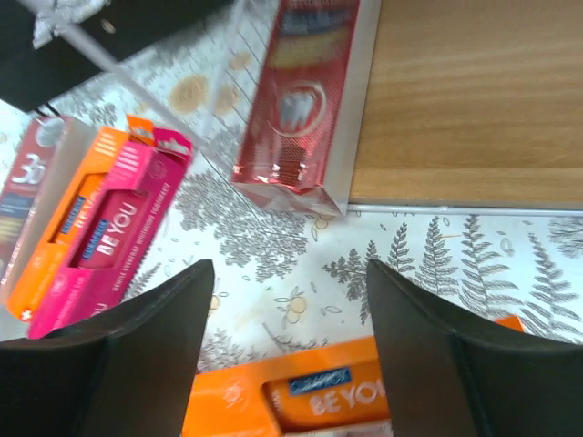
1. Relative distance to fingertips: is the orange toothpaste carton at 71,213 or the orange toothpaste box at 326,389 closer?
orange toothpaste box
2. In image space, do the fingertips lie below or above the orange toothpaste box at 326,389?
above
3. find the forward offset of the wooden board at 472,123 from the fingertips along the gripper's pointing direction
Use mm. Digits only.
88
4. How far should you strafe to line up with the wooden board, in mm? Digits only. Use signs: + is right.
+101
